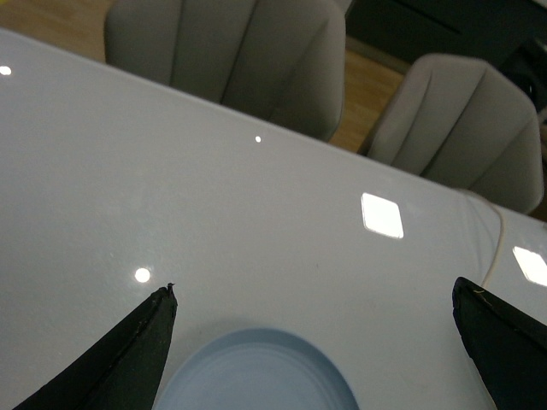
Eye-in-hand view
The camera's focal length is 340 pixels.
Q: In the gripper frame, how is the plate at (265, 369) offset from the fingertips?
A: Left: 1.7 cm, down: 24.3 cm, forward: 14.0 cm.
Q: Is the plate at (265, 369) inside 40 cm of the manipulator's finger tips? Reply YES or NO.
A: YES.
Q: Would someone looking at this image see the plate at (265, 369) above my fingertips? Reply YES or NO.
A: NO.
